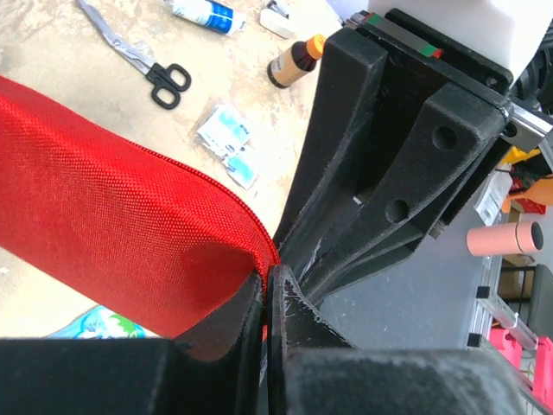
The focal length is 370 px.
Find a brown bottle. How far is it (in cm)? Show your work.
Location: (294, 64)
Opposite edges: (289, 48), (308, 72)
Span in pixels = √((308 - 289)² + (72 - 48)²) = 31 px
True span ≈ 4.2 cm
Distance = focal length · true span / span in pixels = 370 · 4.2 / 31 = 50.1 cm
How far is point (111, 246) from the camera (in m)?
0.158
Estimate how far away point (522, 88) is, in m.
0.154
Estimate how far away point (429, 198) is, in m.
0.129
